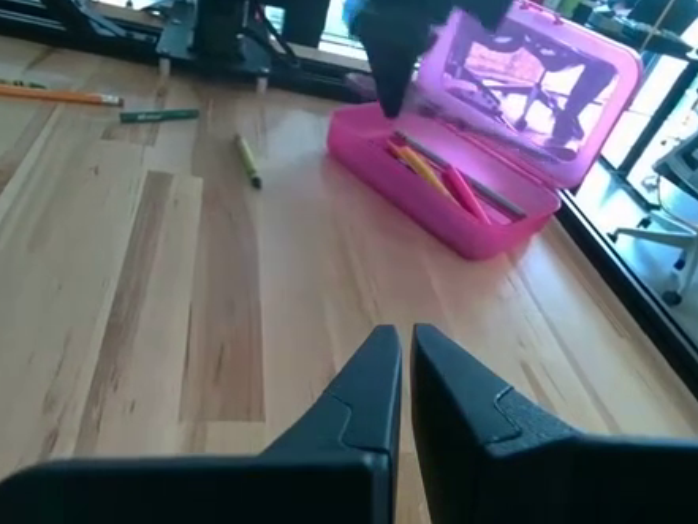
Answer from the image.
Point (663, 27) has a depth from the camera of 225 cm.
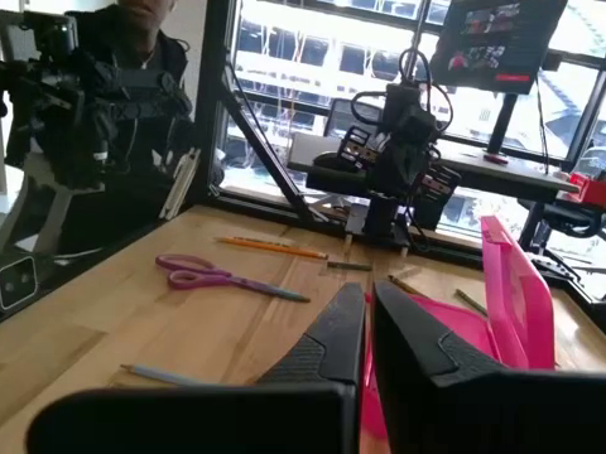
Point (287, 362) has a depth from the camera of 6 cm.
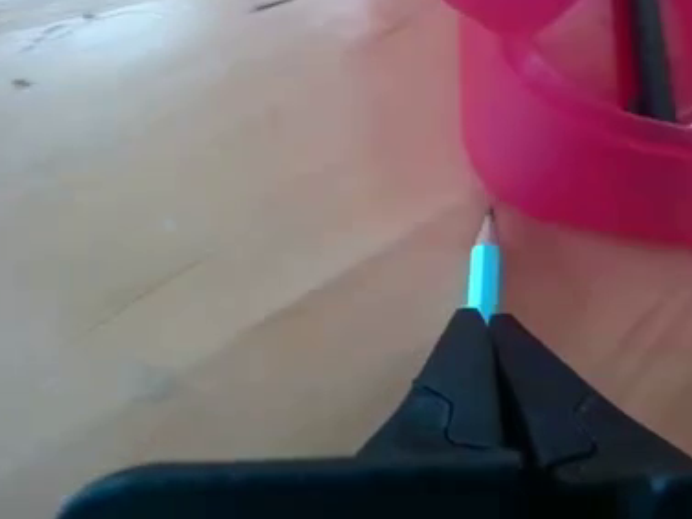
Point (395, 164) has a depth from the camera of 11 cm.
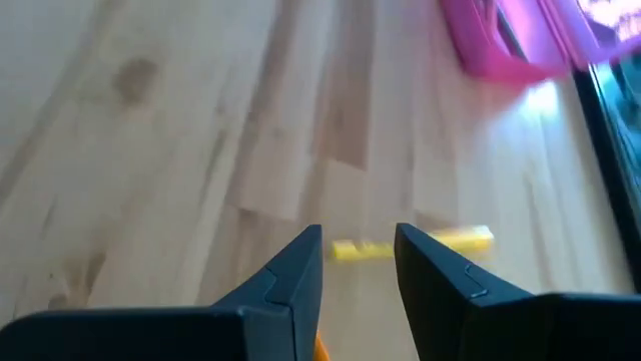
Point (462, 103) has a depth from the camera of 32 cm.
